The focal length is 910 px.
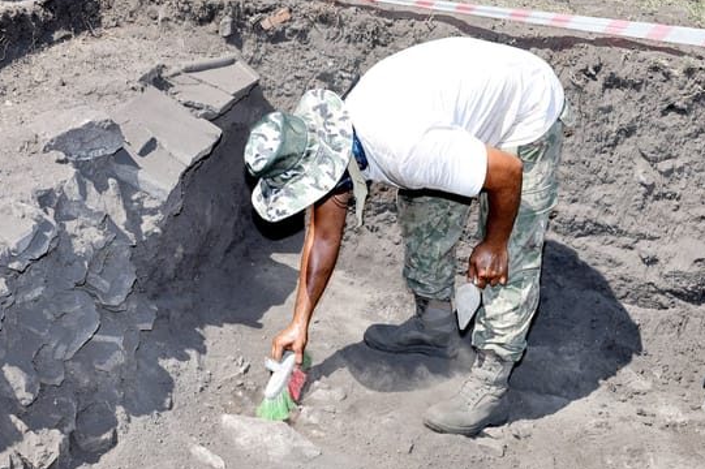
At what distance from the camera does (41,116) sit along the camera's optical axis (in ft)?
14.0

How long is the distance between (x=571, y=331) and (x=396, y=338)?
1.00m

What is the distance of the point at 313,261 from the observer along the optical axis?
12.1ft

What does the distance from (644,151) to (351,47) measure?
1753 mm

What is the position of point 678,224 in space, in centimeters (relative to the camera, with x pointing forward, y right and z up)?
(491, 176, 5)

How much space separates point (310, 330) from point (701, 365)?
205 centimetres

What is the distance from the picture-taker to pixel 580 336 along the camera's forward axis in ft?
16.0

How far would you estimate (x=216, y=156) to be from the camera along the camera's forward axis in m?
5.06

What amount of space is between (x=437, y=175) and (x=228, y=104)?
2014mm

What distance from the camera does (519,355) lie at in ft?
13.4

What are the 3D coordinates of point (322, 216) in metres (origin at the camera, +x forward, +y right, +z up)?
(3.63, -0.12, 0.07)

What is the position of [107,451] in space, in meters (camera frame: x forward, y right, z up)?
(3.78, -1.01, -0.90)

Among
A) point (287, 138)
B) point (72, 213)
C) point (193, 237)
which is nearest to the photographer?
point (287, 138)

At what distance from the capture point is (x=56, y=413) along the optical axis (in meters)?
3.67

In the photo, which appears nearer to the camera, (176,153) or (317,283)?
(317,283)

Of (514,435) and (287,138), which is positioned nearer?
(287,138)

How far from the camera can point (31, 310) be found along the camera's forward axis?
12.1ft

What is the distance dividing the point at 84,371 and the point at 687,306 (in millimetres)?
3129

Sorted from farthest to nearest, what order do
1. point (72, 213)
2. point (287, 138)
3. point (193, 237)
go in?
point (193, 237)
point (72, 213)
point (287, 138)

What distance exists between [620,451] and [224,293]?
2.17 metres

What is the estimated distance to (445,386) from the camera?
450 centimetres

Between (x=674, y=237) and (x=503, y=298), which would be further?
(x=674, y=237)

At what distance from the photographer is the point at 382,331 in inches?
183
